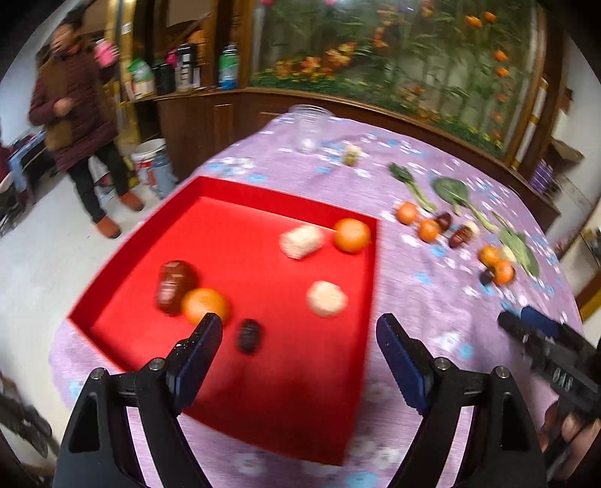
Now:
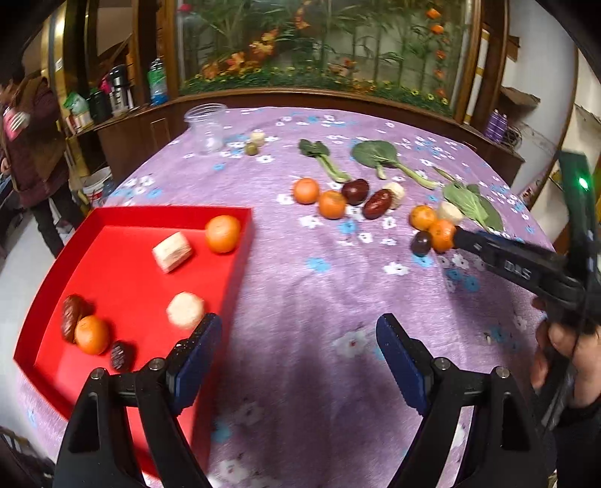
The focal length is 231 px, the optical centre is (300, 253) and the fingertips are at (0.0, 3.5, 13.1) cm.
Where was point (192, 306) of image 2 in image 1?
[337, 296]
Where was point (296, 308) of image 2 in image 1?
[412, 309]
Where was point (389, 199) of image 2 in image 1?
[469, 236]
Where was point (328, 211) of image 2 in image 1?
[427, 236]
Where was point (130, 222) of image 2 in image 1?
[239, 199]
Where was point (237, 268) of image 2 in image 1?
[373, 270]
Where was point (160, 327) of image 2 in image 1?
[294, 312]
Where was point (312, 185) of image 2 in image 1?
[413, 209]
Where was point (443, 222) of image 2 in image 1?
[504, 262]
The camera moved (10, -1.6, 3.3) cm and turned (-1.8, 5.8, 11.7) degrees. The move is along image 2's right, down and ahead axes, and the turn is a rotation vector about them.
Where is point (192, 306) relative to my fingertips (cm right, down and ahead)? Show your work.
Same point in image 1: (337, 296)
Lens distortion: too large to triangulate
Estimated depth ≈ 15.9 cm
Right of the camera ≈ -8.2 cm
Down from the camera ≈ 4.1 cm
From the fingertips = (right, down, depth) - fingertips = (-8.2, 4.1, 15.9) - (0.0, 3.5, 13.1) = (-8.2, 0.6, 2.8) cm
Between the fingers? no
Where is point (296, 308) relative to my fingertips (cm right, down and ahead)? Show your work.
Same point in image 1: (412, 309)
Lens distortion: too large to triangulate
Estimated depth ≈ 18.4 cm
Right of the camera = (x - centre x) × depth / focal length = (296 - 300) × 18.4 / 231 = -0.3 cm
Down from the camera = (y - centre y) × depth / focal length = (308 - 253) × 18.4 / 231 = 4.4 cm
From the fingertips = (right, down, depth) - fingertips = (-0.3, 4.4, 18.4) - (0.0, 3.5, 13.1) = (-0.3, 0.9, 5.3) cm
Between the fingers? no
